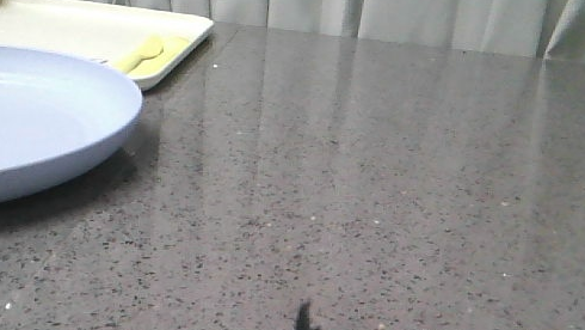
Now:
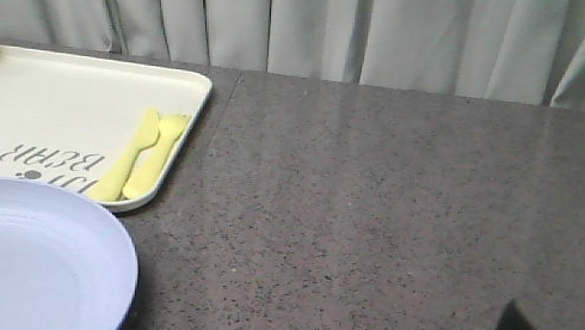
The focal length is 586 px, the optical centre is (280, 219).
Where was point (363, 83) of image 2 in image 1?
[361, 37]
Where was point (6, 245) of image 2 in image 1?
[5, 102]
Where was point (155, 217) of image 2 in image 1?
[158, 99]
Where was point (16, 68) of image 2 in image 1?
[21, 9]
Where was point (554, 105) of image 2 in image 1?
[549, 58]
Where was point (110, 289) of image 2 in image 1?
[111, 124]
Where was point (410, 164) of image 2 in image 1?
[410, 84]
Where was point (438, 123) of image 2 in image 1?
[436, 63]
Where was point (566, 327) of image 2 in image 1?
[577, 181]
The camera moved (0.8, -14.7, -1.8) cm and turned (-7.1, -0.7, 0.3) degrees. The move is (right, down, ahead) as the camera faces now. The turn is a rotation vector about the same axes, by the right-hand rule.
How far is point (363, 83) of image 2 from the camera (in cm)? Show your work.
Same point in image 1: (361, 37)
Lens distortion: small
Without the rotation = (361, 37) rotated by (7.1, 0.7, -0.3) degrees = (371, -47)
Shift in y = -47 - 83 = -130 px
Pixels from centre = -47 - 219 = -266 px
Depth = (focal length * move down - pixels from centre * move ahead) / shift = (586 * (-14.7) - (-266) * (-1.8)) / (-130) = (-8614.2 - 478.8) / (-130) = -9093 / (-130) = 69.9 cm
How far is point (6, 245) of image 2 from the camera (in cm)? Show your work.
Same point in image 1: (5, 102)
Lens distortion: small
Without the rotation = (5, 102) rotated by (7.1, 0.7, -0.3) degrees = (4, 27)
Shift in y = 27 - 245 = -218 px
Pixels from centre = 27 - 219 = -192 px
Depth = (focal length * move down - pixels from centre * move ahead) / shift = (586 * (-14.7) - (-192) * (-1.8)) / (-218) = (-8614.2 - 345.6) / (-218) = -8959.8 / (-218) = 41.1 cm
